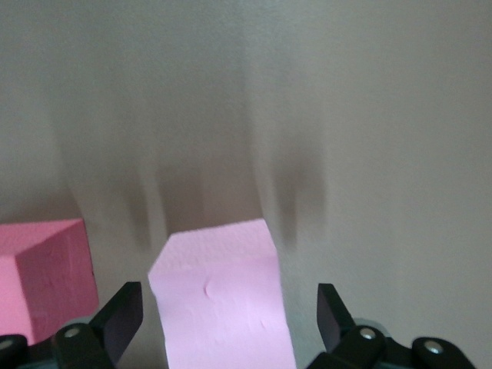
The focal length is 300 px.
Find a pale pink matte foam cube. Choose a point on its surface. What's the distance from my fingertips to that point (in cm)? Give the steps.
Where the fingertips would meet: pixel (229, 300), depth ≈ 16.4 cm
Pale pink matte foam cube: pixel (219, 300), depth ≈ 13.0 cm
Forward = object depth − fingertip depth = 13.0 − 16.4 = -3.4 cm
Right of the fingertips ≈ -0.2 cm
Down from the fingertips ≈ -1.3 cm
Straight-line distance = √(forward² + right² + down²) = √((-3.4)² + (-0.2)² + (-1.3)²) = 3.6 cm
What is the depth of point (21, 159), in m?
0.178
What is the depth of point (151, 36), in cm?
17.0
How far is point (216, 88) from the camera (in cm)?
17.6
